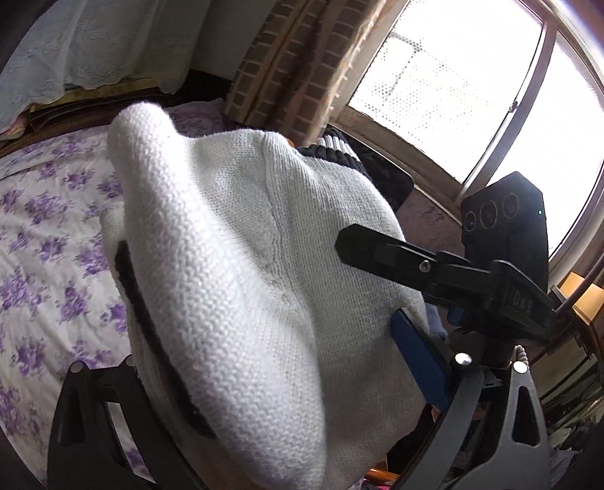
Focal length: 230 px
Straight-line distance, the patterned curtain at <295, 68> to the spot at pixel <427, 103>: 0.463 metres.
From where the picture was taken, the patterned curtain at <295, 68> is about 0.437 metres away.
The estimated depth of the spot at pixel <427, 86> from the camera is 0.548 metres.
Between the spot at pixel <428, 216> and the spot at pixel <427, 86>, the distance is 0.451 metres.
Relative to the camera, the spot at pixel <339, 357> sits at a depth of 0.102 metres.
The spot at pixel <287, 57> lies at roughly 0.415 metres from the camera.
